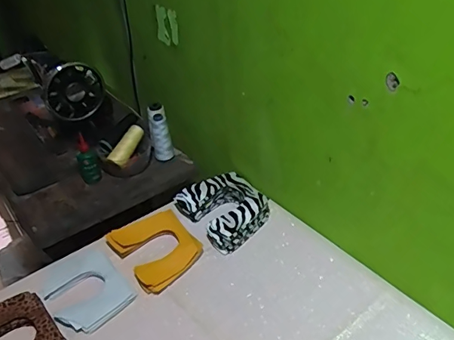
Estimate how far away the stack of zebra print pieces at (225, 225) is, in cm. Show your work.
Opposite edges: (186, 186), (243, 244)
Real size ≈ 15.7 cm
Size in pixels = √((243 − 186)² + (244 − 186)²) = 81 px
Focal length ≈ 450 px
Distance = focal length × real size ÷ size in pixels = 450 × 15.7 ÷ 81 = 87.2 cm
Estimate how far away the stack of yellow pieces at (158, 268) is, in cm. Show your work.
Opposite edges: (114, 229), (163, 290)
Real size ≈ 14.0 cm
Size in pixels = √((163 − 114)² + (290 − 229)²) = 78 px
Distance = focal length × real size ÷ size in pixels = 450 × 14.0 ÷ 78 = 80.8 cm
